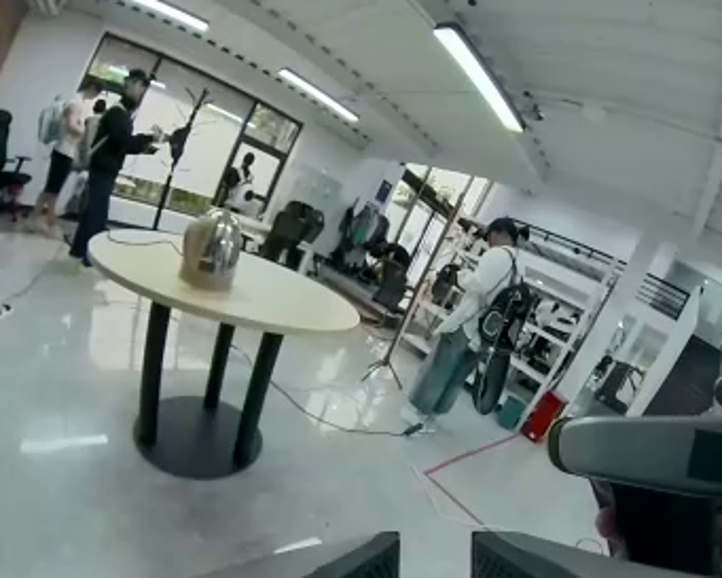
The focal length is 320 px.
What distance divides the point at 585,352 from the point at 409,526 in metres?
2.980

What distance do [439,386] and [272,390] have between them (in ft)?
3.605

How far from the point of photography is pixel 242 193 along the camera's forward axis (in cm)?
586.3

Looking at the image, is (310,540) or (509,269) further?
(509,269)

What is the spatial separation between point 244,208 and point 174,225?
4.006 feet

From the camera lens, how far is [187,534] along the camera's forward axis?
0.845m

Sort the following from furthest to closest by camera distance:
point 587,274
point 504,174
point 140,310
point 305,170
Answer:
1. point 305,170
2. point 504,174
3. point 587,274
4. point 140,310

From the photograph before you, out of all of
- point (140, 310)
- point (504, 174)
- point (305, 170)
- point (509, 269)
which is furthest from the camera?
point (305, 170)

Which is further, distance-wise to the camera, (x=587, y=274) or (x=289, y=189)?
(x=289, y=189)

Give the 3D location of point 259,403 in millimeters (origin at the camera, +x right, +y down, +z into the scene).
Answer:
(-418, 433, 1229)

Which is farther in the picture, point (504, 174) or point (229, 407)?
point (504, 174)

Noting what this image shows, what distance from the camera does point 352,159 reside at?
6.704m

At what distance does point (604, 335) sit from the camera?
113.57 inches

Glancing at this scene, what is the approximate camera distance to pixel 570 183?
353.9 centimetres

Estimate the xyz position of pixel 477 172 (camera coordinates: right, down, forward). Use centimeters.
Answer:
(164.3, -180.0, 464.6)

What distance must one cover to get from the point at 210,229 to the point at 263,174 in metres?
5.811

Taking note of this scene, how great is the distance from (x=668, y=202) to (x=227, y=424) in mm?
4282

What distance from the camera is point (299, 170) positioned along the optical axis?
584.3cm

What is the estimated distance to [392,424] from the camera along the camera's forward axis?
6.811 feet

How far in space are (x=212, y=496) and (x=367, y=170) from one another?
6.761 m

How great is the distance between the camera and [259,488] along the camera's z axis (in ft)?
3.798

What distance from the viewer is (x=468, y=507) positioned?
1401mm

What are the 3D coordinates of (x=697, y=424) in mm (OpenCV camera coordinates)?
(130, 45, 74)
